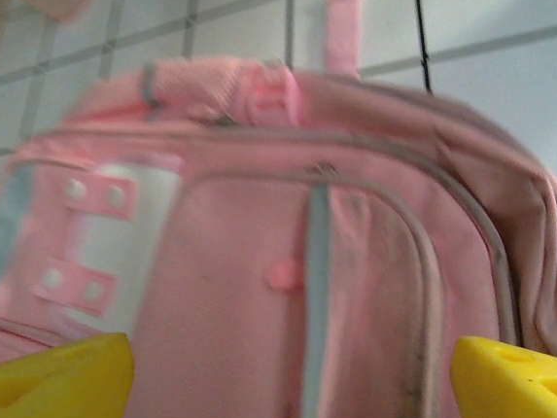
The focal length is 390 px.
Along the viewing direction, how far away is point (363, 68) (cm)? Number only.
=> 27.9
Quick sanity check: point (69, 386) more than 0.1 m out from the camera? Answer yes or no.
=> no
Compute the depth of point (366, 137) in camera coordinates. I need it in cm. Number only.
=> 19.0
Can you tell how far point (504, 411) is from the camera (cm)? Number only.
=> 7.3
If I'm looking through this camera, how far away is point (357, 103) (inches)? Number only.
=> 7.7
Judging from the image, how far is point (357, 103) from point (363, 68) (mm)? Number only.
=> 99
